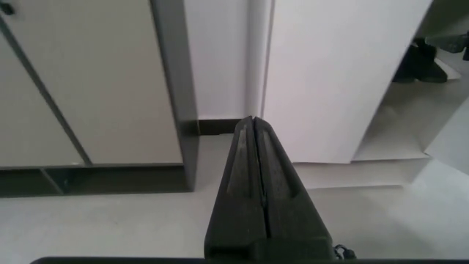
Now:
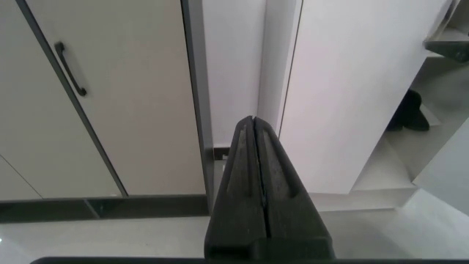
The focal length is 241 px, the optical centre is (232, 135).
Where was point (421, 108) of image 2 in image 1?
[435, 60]
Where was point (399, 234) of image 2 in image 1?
[408, 213]
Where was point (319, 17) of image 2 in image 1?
out of view
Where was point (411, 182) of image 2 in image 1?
[422, 152]
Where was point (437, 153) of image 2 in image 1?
[455, 111]
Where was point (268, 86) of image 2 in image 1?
[253, 30]
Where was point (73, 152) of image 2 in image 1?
[17, 103]
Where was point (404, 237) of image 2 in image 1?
[414, 217]
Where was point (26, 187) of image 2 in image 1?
out of view
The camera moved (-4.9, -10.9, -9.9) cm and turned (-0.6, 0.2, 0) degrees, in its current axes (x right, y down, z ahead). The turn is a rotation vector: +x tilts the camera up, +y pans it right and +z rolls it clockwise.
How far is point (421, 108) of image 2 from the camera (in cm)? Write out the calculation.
Match in image 1: (435, 60)
Lens distortion: small
With the camera's turn undone = (435, 60) rotated by (0.6, -0.2, 0) degrees = (434, 57)
Shift in y = 57 − 108 = -51 px
Pixels from centre = 57 − 135 = -78 px
Depth = (focal length × move down − pixels from centre × move ahead) / shift = (241 × (-10.9) − (-78) × (-9.9)) / (-51) = (-2626.9 − 772.2) / (-51) = -3399.1 / (-51) = 66.6 cm
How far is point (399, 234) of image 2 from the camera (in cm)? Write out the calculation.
Match in image 1: (408, 213)
Lens distortion: small
With the camera's turn undone = (408, 213) rotated by (0.6, -0.2, 0) degrees = (406, 210)
Shift in y = 210 − 234 = -24 px
Pixels from centre = 210 − 135 = 75 px
Depth = (focal length × move down − pixels from centre × move ahead) / shift = (241 × (-10.9) − 75 × (-9.9)) / (-24) = (-2626.9 − (-742.5)) / (-24) = -1884.4 / (-24) = 78.5 cm
